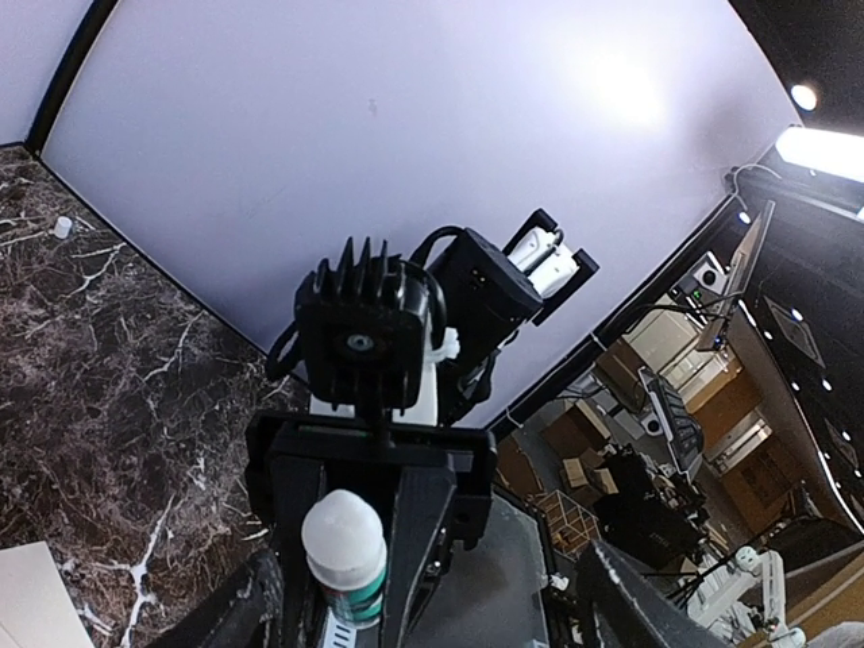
Does the white cap at [343, 532] lie on the left-hand or right-hand side of the gripper? left
From the tips of the fingers, how far forward along the approach axis is the white cap at [343, 532] in cm? Digits only. 1.4
